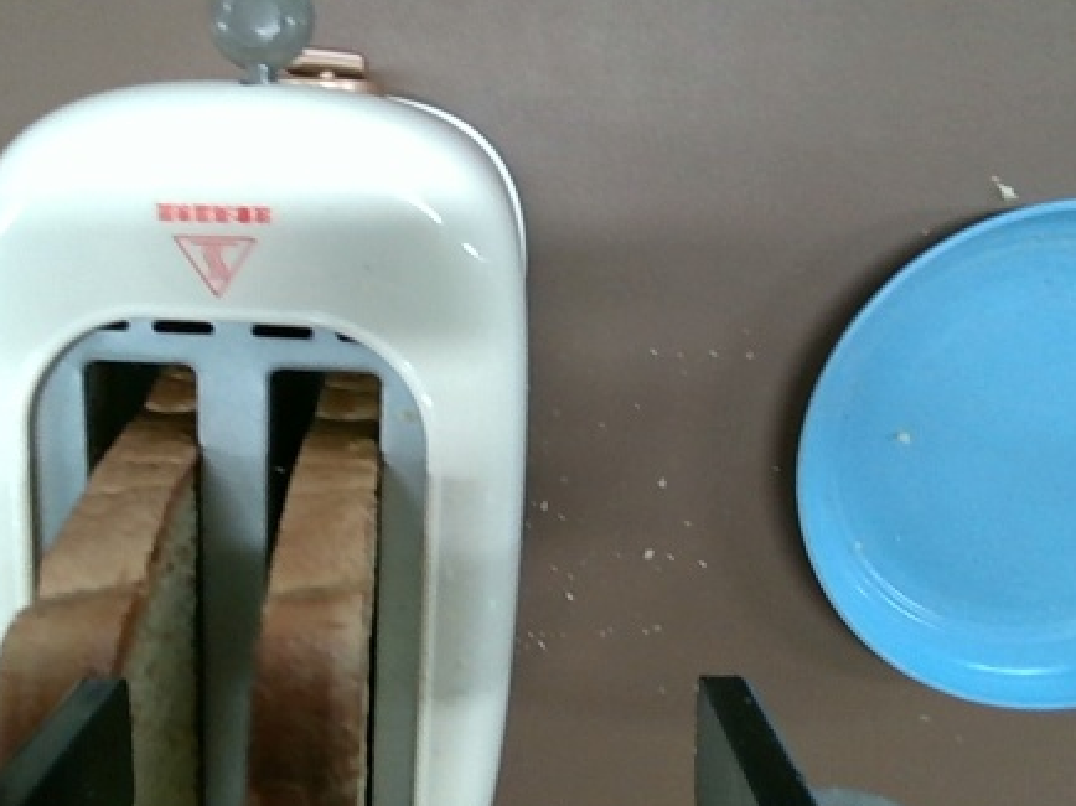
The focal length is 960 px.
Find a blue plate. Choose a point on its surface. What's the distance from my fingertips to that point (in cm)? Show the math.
Where the fingertips would meet: pixel (416, 696), depth ≈ 16.4 cm
Blue plate: pixel (1032, 435), depth ≈ 36.8 cm
Forward = object depth − fingertip depth = 36.8 − 16.4 = 20.4 cm
Right of the fingertips ≈ 22.5 cm
Down from the fingertips ≈ -2.3 cm
Straight-line distance = √(forward² + right² + down²) = √(20.4² + 22.5² + (-2.3)²) = 30.5 cm
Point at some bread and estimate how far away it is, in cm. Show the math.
Position in the image: (311, 658)
Opposite edges: (259, 645), (368, 649)
Apparent size = √((368 − 259)² + (649 − 645)²) = 109 px
Physical size ≈ 1.8 cm
Distance = focal length × physical size / apparent size = 960 × 1.8 / 109 = 15.9 cm
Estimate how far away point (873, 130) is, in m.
0.35
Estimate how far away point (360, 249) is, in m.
0.20
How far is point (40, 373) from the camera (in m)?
0.21
